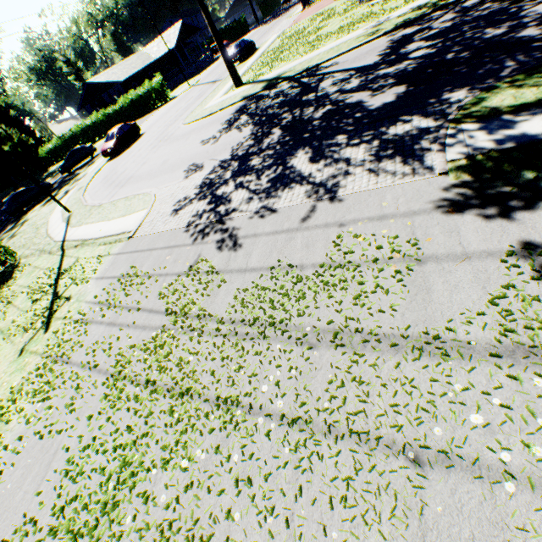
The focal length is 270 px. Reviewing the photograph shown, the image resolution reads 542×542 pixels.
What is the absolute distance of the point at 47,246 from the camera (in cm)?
1455

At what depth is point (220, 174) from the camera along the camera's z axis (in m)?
10.5

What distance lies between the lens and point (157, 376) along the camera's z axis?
509 centimetres

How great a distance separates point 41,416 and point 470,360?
8003 mm

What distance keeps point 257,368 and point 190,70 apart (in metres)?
57.6

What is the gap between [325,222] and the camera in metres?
5.92

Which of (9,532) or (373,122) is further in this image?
(373,122)

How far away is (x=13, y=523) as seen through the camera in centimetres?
440

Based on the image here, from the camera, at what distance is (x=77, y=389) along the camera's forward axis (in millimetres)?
5871

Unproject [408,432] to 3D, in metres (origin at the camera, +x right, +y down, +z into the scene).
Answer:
(1.51, 1.77, 2.98)

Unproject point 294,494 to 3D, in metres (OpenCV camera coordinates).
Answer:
(0.26, 2.52, 3.06)

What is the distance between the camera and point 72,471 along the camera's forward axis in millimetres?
4566

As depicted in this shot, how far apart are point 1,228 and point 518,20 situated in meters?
38.1

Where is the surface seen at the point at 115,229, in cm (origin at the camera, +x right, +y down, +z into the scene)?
(-656, -177, 1144)

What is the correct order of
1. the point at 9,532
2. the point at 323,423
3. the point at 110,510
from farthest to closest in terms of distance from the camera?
the point at 9,532
the point at 110,510
the point at 323,423

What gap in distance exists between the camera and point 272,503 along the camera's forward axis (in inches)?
122

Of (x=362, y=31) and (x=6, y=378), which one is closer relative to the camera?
(x=6, y=378)

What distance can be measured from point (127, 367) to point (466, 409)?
5.81 meters

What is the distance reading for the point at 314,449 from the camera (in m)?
3.26

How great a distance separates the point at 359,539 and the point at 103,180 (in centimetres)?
2382

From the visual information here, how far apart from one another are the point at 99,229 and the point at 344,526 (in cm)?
1361

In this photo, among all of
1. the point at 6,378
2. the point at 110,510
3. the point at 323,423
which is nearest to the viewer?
the point at 323,423
